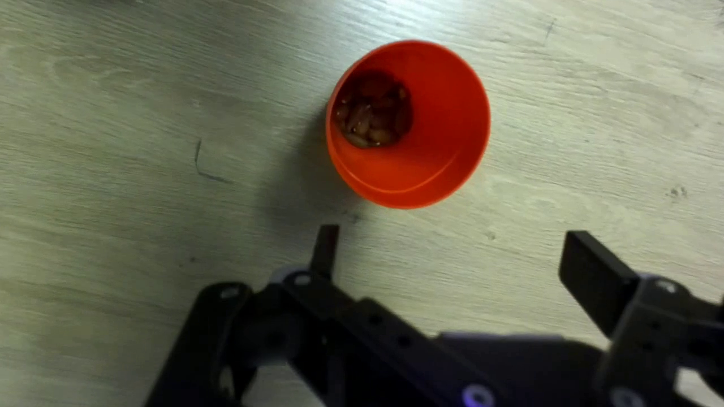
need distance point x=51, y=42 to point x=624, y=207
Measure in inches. 19.0
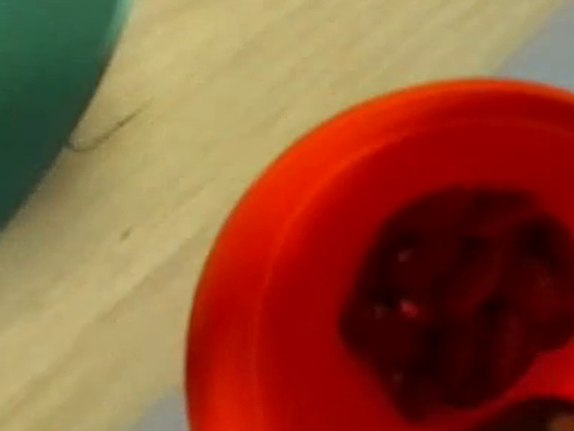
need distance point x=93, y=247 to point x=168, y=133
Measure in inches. 2.0
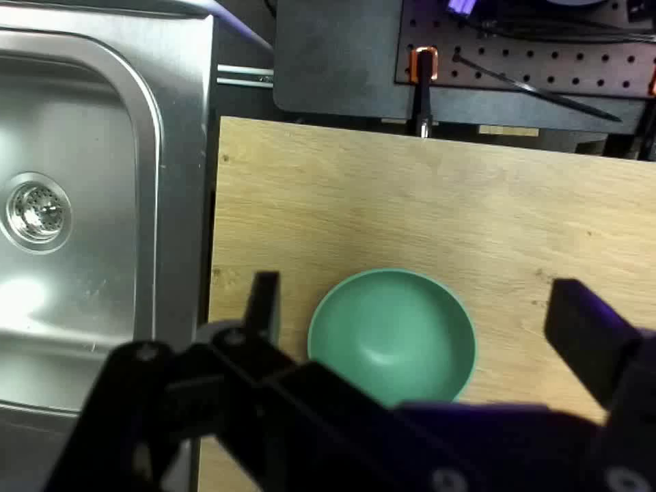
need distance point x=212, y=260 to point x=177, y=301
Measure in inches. 2.8
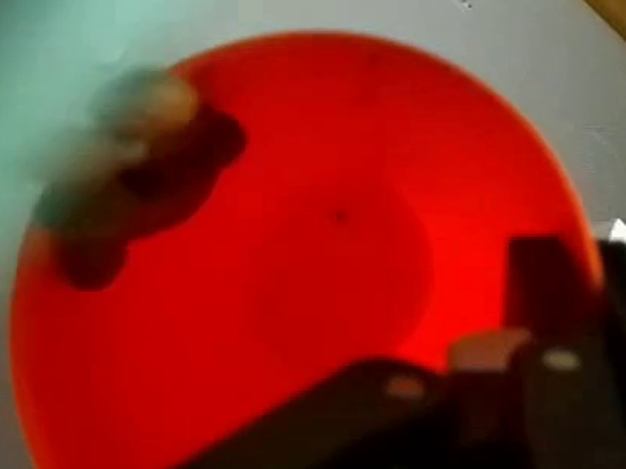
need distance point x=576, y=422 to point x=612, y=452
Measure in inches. 0.4
